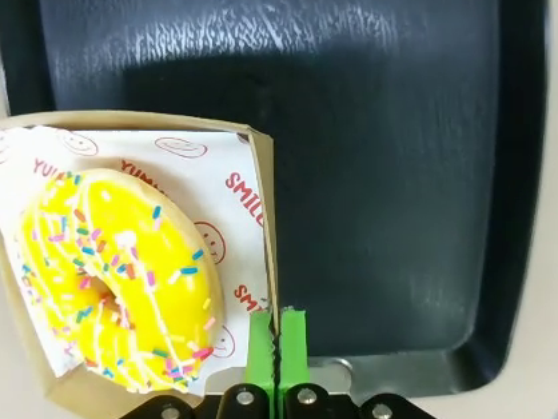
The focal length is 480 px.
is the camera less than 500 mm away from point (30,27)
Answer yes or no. Yes
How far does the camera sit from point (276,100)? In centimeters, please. 25.1 cm
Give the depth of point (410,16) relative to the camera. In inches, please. 9.0 in
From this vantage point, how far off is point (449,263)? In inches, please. 11.1 in
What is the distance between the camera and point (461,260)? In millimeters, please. 282 mm
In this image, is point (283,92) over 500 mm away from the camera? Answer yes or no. No
